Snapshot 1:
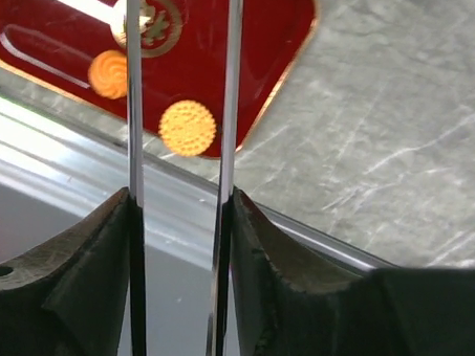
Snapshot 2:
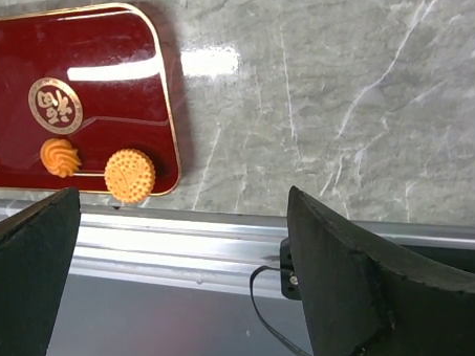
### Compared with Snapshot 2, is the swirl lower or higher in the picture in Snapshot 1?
higher

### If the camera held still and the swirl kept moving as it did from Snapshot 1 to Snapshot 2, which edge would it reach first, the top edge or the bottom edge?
the bottom edge

